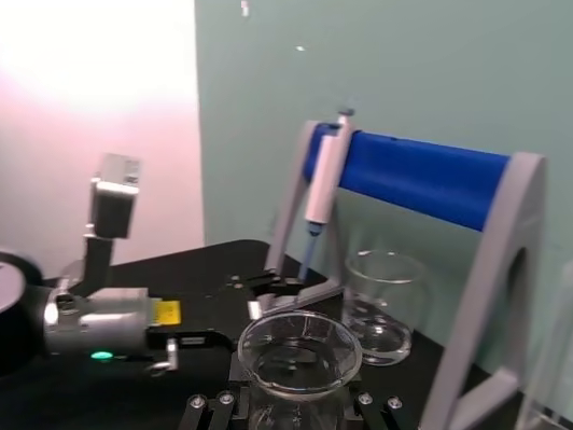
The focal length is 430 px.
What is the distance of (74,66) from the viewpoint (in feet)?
2.849

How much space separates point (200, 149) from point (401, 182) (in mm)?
721

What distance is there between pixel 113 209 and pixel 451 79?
0.407m

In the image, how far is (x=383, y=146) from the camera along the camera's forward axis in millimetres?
467

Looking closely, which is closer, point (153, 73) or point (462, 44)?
point (462, 44)

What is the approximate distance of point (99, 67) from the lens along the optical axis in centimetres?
89.3

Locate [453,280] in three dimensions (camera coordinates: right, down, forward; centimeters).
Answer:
(20.8, 8.2, 52.9)

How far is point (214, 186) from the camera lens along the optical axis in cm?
104.2

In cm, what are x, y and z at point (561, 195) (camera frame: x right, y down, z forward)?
(26.6, -1.8, 41.6)

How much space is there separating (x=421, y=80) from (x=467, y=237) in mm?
198

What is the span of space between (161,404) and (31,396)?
0.140 meters

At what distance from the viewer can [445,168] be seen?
407mm

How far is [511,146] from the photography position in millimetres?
449

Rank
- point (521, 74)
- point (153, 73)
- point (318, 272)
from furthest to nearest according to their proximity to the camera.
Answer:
point (153, 73), point (318, 272), point (521, 74)

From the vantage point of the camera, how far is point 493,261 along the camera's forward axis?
35.9cm

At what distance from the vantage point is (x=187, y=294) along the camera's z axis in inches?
14.55

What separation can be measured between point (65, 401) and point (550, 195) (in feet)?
1.758

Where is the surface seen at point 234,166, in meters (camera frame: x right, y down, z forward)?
(-0.116, -0.106, 0.941)

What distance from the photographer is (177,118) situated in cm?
101.1

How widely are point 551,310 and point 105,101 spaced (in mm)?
892

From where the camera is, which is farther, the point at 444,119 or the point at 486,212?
the point at 444,119

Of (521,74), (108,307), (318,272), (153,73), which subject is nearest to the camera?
(108,307)

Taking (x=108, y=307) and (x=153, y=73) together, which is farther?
(x=153, y=73)
